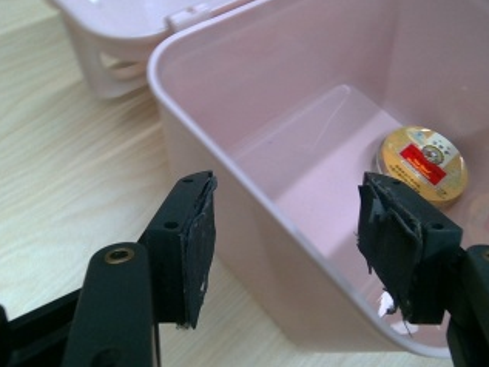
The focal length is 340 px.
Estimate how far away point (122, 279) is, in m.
0.06
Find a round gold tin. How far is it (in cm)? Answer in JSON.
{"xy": [418, 156], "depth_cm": 26.2}
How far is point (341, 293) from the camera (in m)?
0.11
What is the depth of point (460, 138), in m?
0.27
